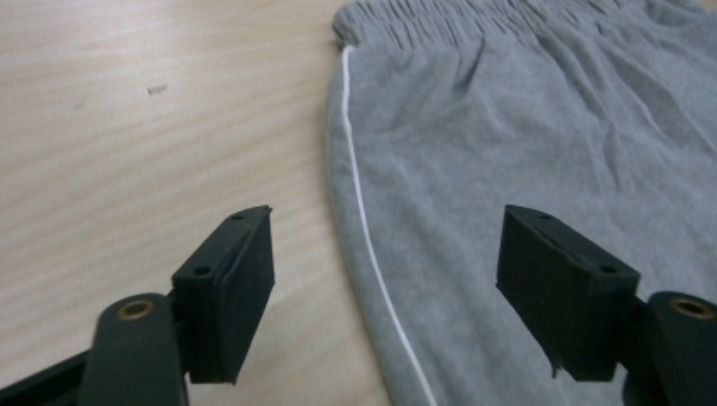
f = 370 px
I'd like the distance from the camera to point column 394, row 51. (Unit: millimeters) The depth is 215 mm.
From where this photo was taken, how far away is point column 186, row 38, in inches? About 7.7 in.
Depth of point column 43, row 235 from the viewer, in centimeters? Approximately 13.5 cm.
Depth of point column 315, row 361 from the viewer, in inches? I'd say 5.3 in.
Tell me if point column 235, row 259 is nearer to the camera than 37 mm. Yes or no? no
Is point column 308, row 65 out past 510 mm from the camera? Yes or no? no
